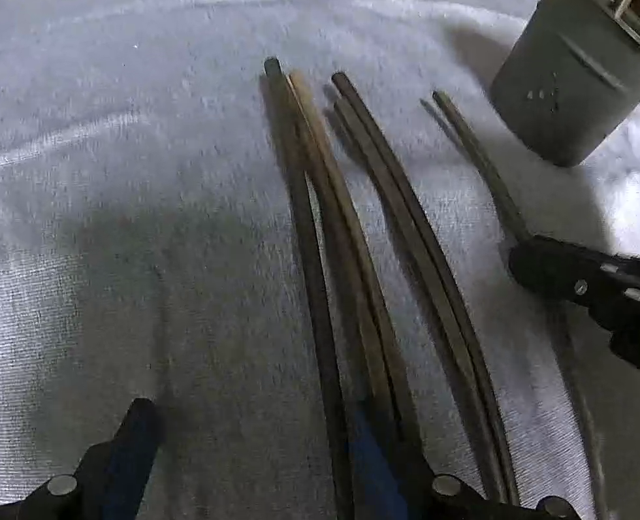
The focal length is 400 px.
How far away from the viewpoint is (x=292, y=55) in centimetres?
19.3

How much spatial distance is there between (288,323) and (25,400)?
96 millimetres

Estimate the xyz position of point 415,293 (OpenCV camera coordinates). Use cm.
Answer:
(3.5, 1.2, 14.6)

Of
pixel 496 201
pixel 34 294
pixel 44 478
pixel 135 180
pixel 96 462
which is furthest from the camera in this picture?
pixel 496 201

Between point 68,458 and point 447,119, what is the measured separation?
223mm

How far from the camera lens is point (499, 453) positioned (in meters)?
0.128

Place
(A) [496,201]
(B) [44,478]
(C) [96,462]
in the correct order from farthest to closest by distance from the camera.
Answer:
(A) [496,201] > (B) [44,478] > (C) [96,462]

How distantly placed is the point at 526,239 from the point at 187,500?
17.5 centimetres

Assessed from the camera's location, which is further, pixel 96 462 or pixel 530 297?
pixel 530 297

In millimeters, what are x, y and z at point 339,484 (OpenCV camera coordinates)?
(9, 71, 114)

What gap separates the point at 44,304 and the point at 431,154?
0.174 metres

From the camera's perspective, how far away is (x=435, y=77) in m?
0.210

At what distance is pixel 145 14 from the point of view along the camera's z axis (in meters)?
0.196

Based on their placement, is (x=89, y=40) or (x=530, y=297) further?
(x=89, y=40)

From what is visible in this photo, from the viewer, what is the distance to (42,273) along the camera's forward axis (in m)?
0.121

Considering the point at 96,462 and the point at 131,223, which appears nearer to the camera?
the point at 96,462

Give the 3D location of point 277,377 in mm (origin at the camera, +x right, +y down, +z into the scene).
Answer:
(-13, 38, 125)

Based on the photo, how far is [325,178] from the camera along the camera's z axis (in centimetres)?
15.2

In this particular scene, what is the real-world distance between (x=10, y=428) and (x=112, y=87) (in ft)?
0.521

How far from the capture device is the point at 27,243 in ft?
0.407

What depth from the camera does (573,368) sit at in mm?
153

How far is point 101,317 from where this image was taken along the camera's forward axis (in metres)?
0.120

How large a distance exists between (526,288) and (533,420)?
0.183 feet
